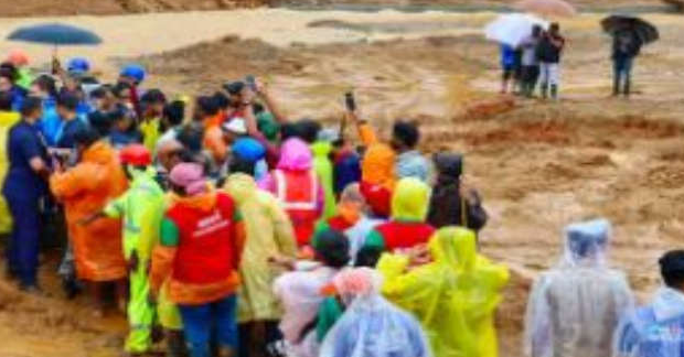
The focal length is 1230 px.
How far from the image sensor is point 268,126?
10.1 meters

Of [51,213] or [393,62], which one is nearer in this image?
[51,213]

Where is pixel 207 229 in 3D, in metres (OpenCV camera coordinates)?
(-0.79, 0.30, 7.22)

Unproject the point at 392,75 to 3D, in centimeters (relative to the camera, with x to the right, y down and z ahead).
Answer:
(98, -202, 2412)

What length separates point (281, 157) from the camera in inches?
325

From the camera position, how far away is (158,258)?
7.21 metres

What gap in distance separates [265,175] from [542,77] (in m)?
12.8

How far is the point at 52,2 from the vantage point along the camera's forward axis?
3642 centimetres

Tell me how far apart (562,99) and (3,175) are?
40.4ft

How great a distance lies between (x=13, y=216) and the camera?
931cm

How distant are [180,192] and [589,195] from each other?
7.58m

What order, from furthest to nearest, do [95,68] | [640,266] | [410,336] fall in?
[95,68] → [640,266] → [410,336]

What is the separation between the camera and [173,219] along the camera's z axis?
716 cm

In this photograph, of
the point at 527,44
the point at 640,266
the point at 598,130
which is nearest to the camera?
the point at 640,266

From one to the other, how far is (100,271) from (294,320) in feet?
9.46

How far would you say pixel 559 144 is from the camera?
1607 centimetres

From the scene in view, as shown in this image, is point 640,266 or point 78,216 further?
point 640,266

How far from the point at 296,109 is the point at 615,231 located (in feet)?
27.4

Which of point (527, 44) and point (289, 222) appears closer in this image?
point (289, 222)

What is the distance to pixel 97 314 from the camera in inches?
361

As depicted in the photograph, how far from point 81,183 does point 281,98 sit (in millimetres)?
12725

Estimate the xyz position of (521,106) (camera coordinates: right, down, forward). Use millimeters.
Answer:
(2713, -1099, 18819)

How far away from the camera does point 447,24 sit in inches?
1375
